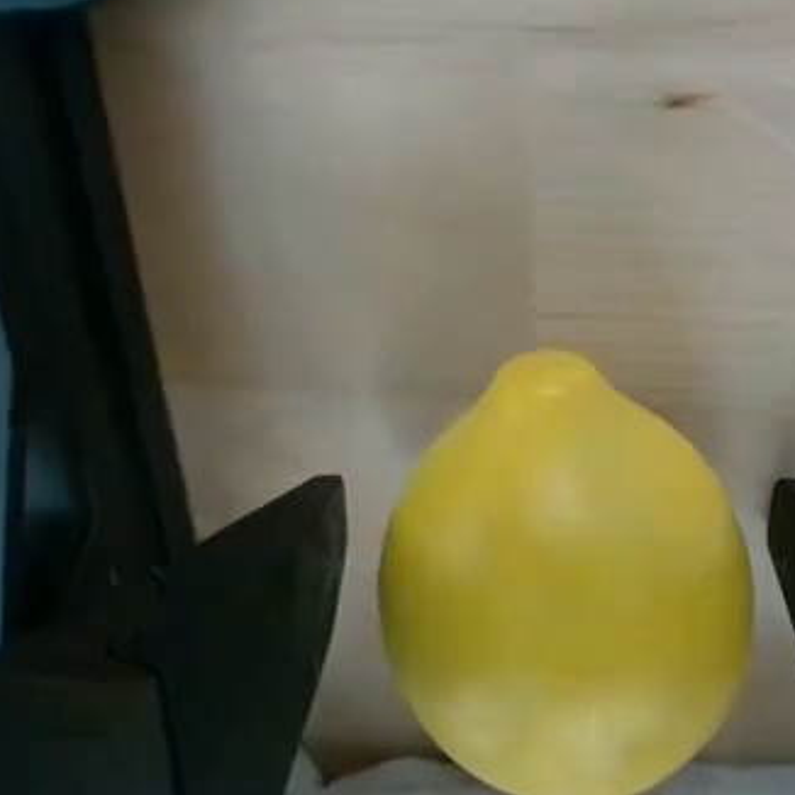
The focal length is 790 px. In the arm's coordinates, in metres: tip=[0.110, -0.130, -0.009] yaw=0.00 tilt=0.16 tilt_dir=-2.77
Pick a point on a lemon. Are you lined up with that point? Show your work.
Lemon: at (564, 581)
Where the gripper would land: (539, 506)
Gap right in the picture ≈ 0.004 m
Gap up in the picture ≈ 0.005 m, after correcting for the viewing angle (in raw pixels, the point is below the landing spot)
Picture right, in the arm's axes = (cos(yaw), sin(yaw)) = (cos(0.00), sin(0.00)) = (1.000, 0.000)
Picture up, in the arm's axes = (-sin(yaw), cos(yaw)) = (0.000, 1.000)
Move = gap right × picture right + gap up × picture up = 0.004 × (1.000, 0.000) + 0.005 × (0.000, 1.000) = (0.004, 0.005) m
Target = tip + move = (0.110, -0.130) + (0.004, 0.005) = (0.114, -0.125) m
Distance to move = √(0.004² + 0.005²) = 0.006 m
Lined up (within 0.02 m)? 0.006 < 0.02, so yes
